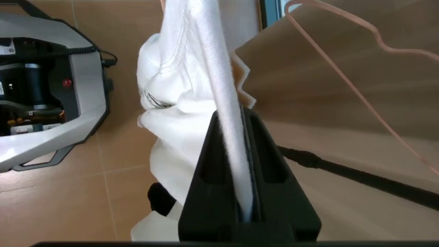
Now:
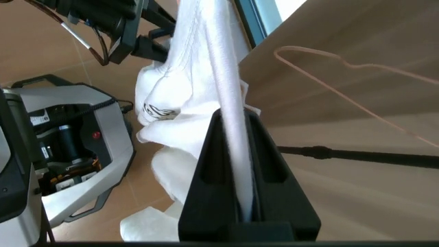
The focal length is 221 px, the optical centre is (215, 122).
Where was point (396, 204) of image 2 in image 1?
[373, 233]
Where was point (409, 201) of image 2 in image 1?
[389, 234]
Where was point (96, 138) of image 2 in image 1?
[66, 86]
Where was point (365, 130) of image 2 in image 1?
[362, 146]
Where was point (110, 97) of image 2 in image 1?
[90, 44]
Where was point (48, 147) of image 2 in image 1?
[10, 84]
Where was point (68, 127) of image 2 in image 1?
[36, 66]
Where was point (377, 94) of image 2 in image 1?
[388, 108]
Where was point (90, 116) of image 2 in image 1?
[64, 60]
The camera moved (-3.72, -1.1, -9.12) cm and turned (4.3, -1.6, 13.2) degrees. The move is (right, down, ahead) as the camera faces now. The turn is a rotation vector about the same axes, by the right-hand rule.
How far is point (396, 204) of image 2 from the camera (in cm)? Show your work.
Same point in image 1: (373, 233)
Lens distortion: too large to triangulate
Depth by eye ≈ 59.9 cm
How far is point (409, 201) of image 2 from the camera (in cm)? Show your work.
Same point in image 1: (389, 234)
Lens distortion: too large to triangulate
Depth by eye ≈ 56.0 cm
